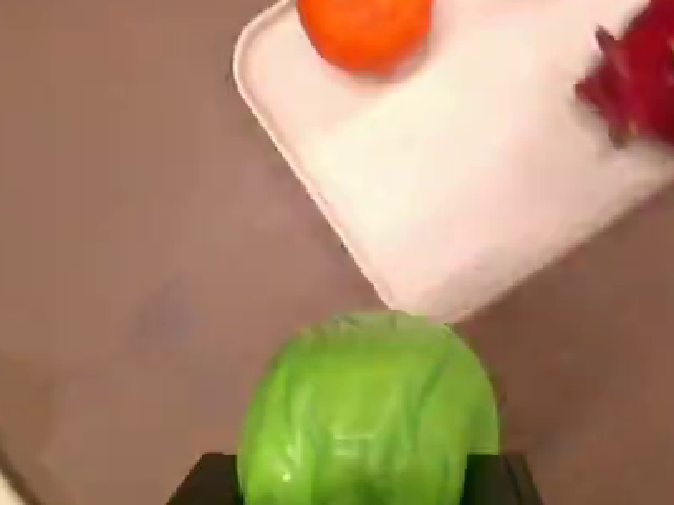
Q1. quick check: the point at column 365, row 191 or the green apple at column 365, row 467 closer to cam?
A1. the green apple at column 365, row 467

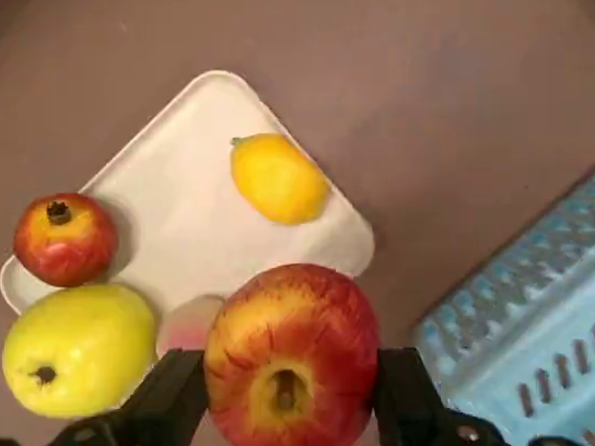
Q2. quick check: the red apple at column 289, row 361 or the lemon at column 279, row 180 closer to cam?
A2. the red apple

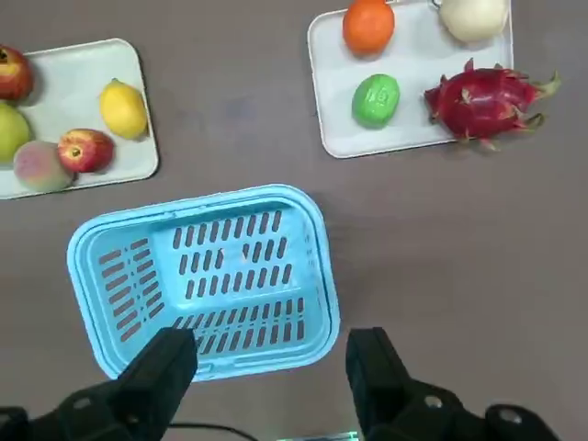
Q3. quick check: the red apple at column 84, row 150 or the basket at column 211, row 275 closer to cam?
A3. the red apple

